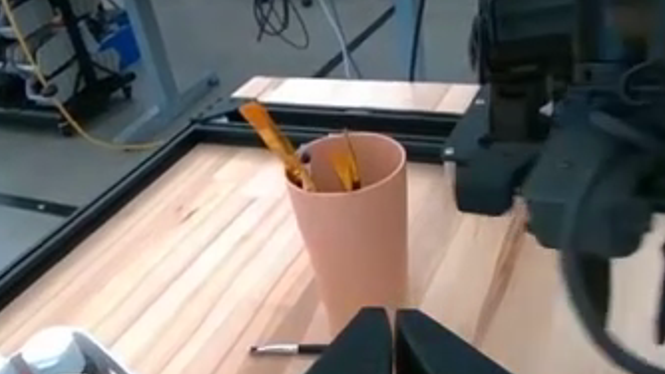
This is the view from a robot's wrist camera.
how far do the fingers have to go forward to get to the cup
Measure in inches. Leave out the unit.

10.5

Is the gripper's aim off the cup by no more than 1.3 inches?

Nope.

